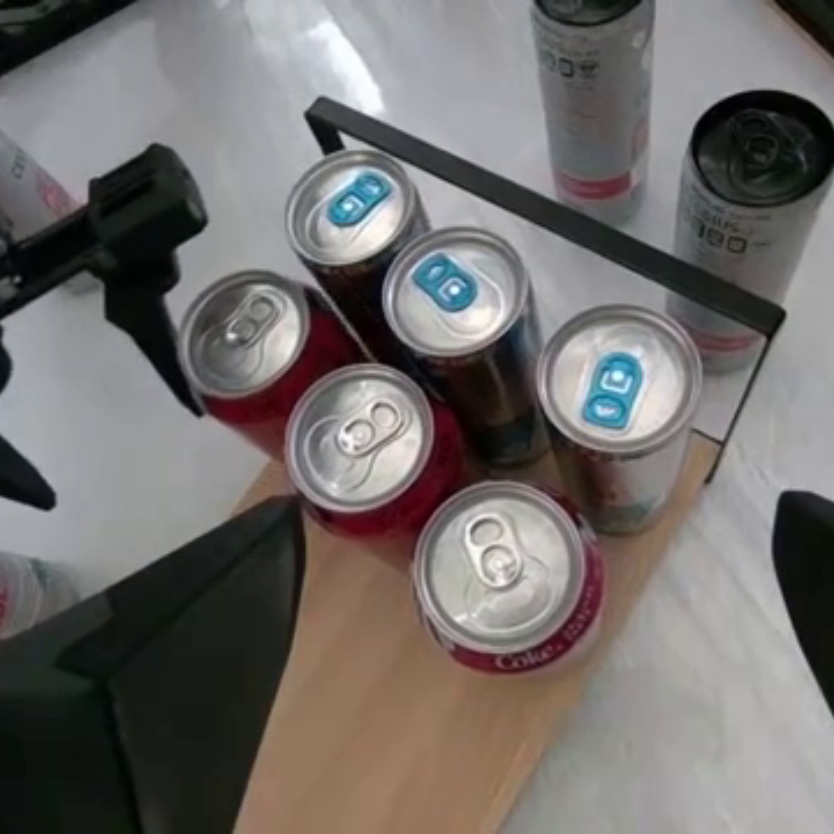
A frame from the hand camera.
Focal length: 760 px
the can @ 605,165 ahead of fingertips along the approach axis ... 33.8 cm
forward reach from fingertips to the red canned beverage @ 267,339 ... 18.2 cm
the can @ 605,165 side relative to gripper (left/right) ... right
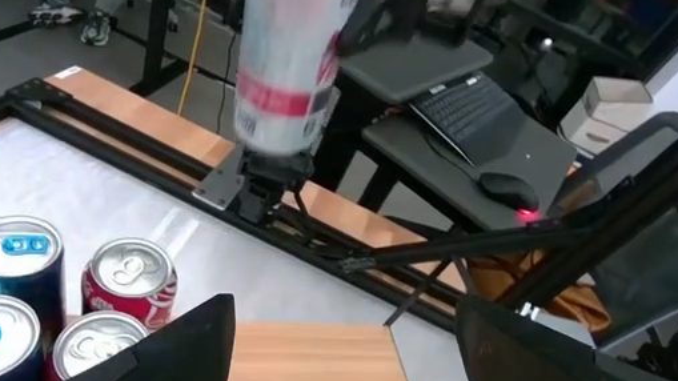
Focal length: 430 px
the red canned beverage @ 105,332 ahead of fingertips along the approach axis ... 12.7 cm
forward reach from fingertips to the red can @ 129,284 ... 16.3 cm
the red can @ 129,284 side relative to gripper (left/right) ... left
